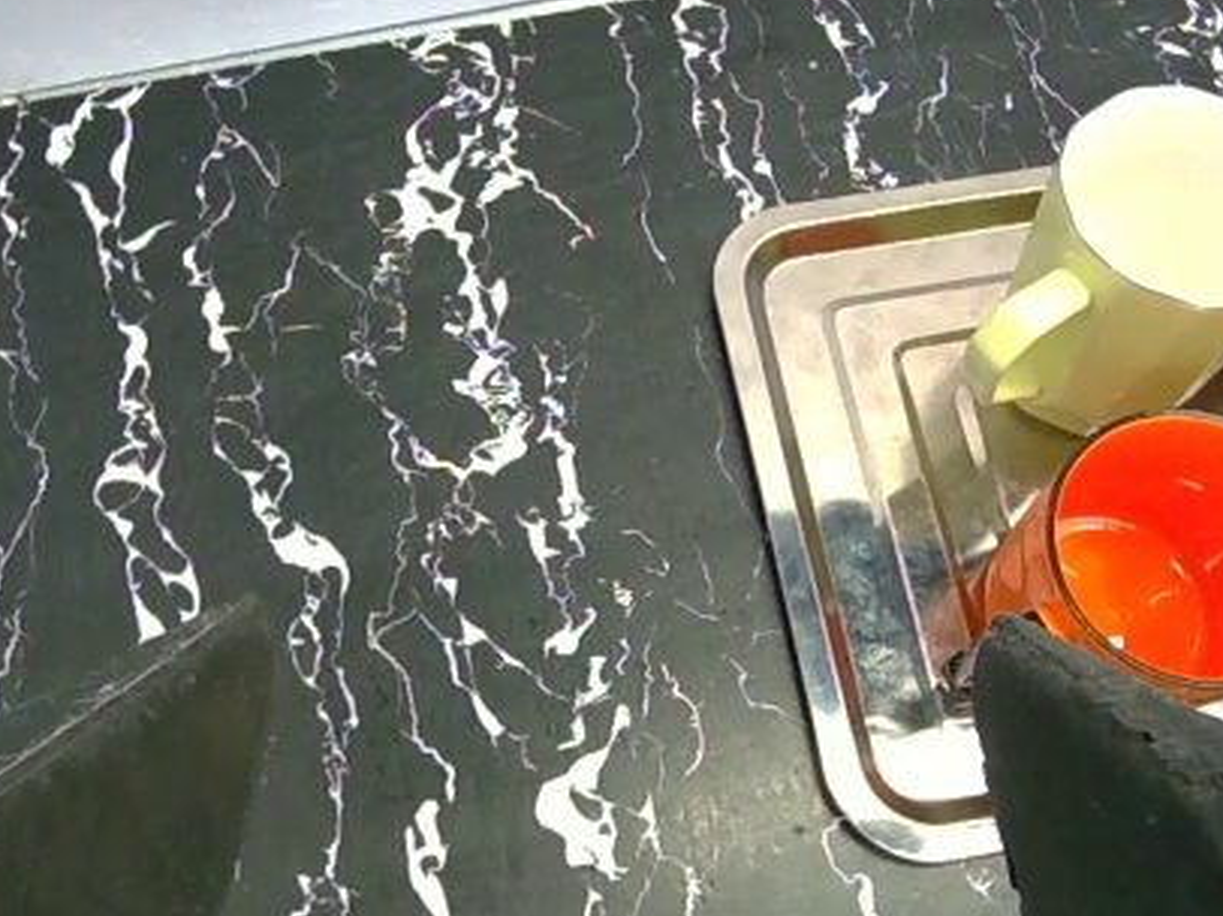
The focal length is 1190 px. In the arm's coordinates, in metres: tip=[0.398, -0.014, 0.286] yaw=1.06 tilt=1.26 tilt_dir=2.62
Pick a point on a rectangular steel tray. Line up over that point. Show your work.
Rectangular steel tray: at (850, 299)
Where the gripper would land: (612, 850)
Error right in the image: about 0.093 m
Error up in the image: about 0.214 m
Image right, in the arm's axes = (cos(yaw), sin(yaw)) = (cos(1.06), sin(1.06)) = (0.489, 0.872)
Image up, in the arm's axes = (-sin(yaw), cos(yaw)) = (-0.872, 0.489)
Move = error right * image right + error up * image up = 0.093 * (0.489, 0.872) + 0.214 * (-0.872, 0.489) = (-0.141, 0.186) m
Target = tip + move = (0.398, -0.014) + (-0.141, 0.186) = (0.257, 0.172) m
Distance to move = sqrt((-0.141)^2 + 0.186^2) = 0.233 m
Lined up before moving (within 0.02 m)? 0.233 >= 0.02, so no
